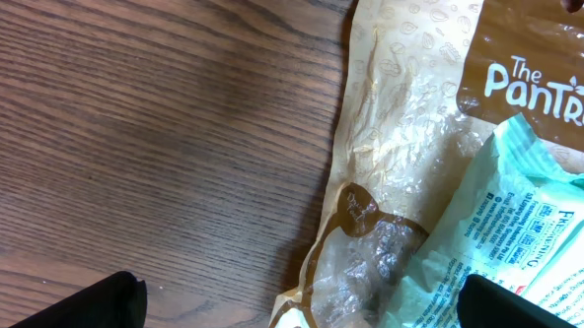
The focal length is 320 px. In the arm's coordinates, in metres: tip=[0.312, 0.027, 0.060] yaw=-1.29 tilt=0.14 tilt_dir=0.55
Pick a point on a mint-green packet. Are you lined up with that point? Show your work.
Mint-green packet: pixel (527, 208)
Going straight down, the gripper lands at: (296, 202)
Offset right in the picture ≈ 0.068 m
Offset up in the picture ≈ 0.025 m
Picture right, in the arm's axes = (cos(yaw), sin(yaw)) = (cos(-1.29), sin(-1.29)) = (0.277, -0.961)
Picture up, in the arm's axes = (-sin(yaw), cos(yaw)) = (0.961, 0.277)
Move = offset right × picture right + offset up × picture up = 0.068 × (0.277, -0.961) + 0.025 × (0.961, 0.277) = (0.043, -0.058) m
New position = tip + move = (0.312, 0.027) + (0.043, -0.058) = (0.355, -0.031) m
Length of the move = √(0.043² + (-0.058)²) = 0.072 m
Lined up (within 0.02 m)? 0.072 ≥ 0.02, so no
